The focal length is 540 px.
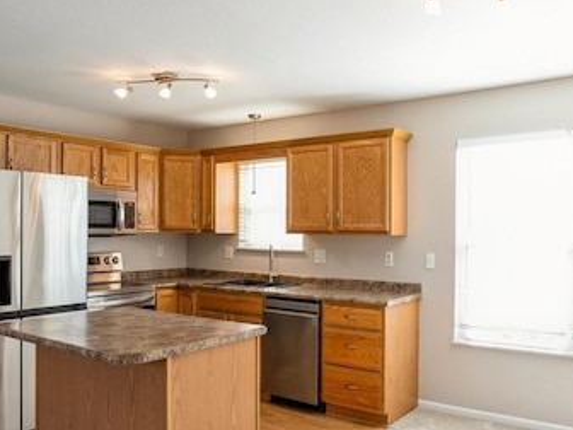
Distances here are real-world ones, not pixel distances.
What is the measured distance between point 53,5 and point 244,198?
3277 millimetres

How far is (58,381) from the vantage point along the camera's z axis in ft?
9.86

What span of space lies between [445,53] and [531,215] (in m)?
1.45

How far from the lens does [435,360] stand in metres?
4.36

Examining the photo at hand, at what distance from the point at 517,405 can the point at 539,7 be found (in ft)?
9.33

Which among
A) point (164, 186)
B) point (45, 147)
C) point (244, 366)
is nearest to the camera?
point (244, 366)

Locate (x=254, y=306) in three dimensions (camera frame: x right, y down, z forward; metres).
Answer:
(-0.26, 0.81, 4.89)

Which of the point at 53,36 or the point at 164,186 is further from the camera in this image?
the point at 164,186

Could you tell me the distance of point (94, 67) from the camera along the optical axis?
396 centimetres

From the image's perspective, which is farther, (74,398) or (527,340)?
(527,340)

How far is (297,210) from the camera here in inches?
197

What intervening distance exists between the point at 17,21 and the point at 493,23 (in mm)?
2553

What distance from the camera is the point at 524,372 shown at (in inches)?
153

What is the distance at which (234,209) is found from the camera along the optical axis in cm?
596

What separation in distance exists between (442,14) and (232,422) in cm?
232

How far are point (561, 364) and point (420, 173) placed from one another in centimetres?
184

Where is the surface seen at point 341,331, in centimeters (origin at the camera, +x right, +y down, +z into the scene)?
(45, 92, 428)

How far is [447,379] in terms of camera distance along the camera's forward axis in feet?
14.0

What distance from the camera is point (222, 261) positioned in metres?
6.11

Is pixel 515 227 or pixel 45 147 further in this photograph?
pixel 45 147

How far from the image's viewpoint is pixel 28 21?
3122 millimetres

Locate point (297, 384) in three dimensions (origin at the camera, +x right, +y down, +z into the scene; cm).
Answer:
(11, 141, 456)

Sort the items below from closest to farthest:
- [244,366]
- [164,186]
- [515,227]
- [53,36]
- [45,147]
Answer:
[244,366] → [53,36] → [515,227] → [45,147] → [164,186]
